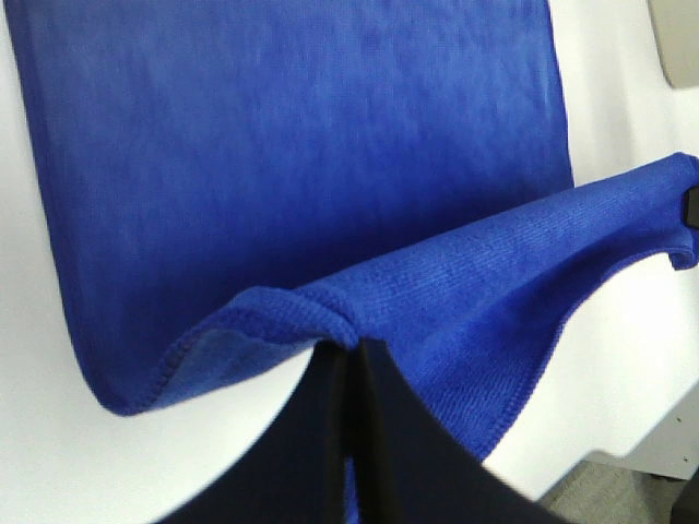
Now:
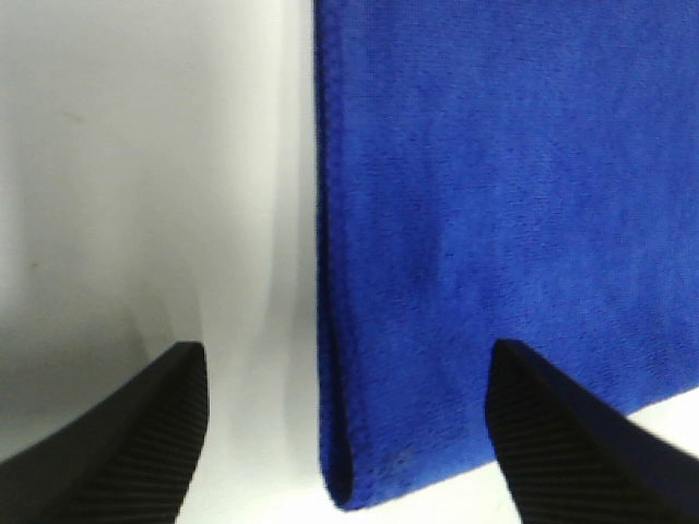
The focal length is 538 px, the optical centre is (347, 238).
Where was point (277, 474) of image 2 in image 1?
out of view
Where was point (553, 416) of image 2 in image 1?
on the gripper
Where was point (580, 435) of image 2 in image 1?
on the gripper
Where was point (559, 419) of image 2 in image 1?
on the gripper
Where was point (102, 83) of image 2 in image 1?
out of view
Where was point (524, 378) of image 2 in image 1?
on the gripper
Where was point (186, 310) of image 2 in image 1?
out of view
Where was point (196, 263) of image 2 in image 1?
out of view
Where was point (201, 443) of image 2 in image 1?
on the gripper
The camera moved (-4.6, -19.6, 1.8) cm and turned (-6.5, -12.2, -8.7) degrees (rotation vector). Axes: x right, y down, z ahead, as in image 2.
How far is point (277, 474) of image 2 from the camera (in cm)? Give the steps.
In image 1: out of view, so can't triangulate
Estimated depth ≈ 14.6 cm
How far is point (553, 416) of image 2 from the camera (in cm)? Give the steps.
In image 1: it moves with the camera, so can't triangulate
Estimated depth ≈ 9.0 cm
